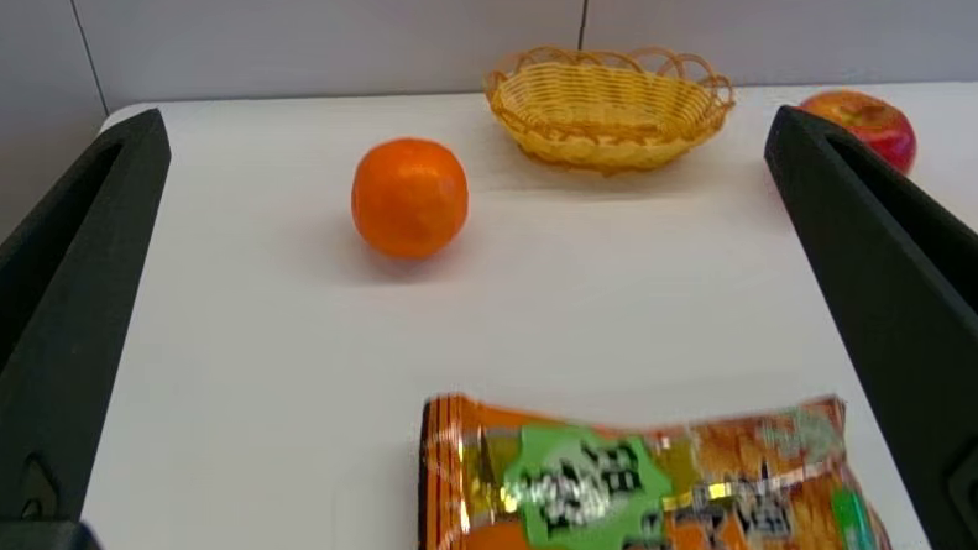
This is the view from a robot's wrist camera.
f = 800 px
From this photo, how wide is the orange? Tell me briefly. Answer: I'd say 7.3cm.
What depth would a depth sensor at the camera report for the orange? Tell me briefly. Answer: That's 48.8cm.
